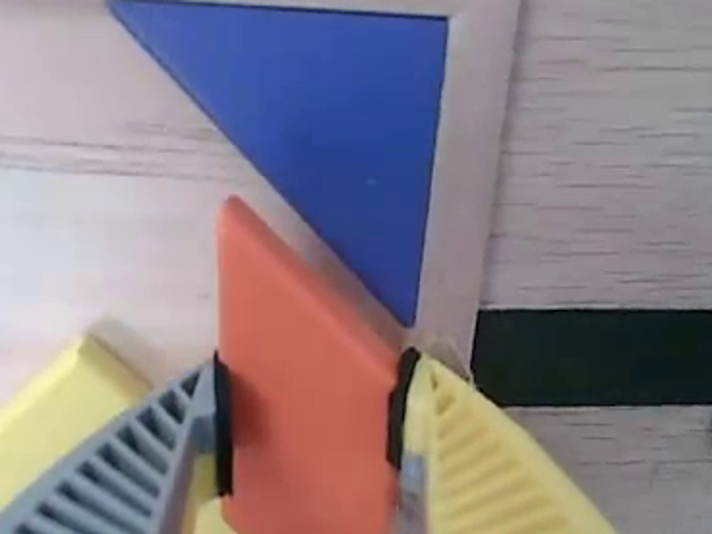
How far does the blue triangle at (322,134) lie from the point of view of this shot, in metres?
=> 0.135 metres
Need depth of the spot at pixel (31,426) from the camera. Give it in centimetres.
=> 14.3 centimetres
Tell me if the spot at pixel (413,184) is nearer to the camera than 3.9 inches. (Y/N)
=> N
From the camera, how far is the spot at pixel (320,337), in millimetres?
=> 124 millimetres
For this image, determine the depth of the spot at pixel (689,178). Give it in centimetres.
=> 15.0 centimetres
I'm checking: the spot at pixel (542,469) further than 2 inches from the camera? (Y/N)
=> Y
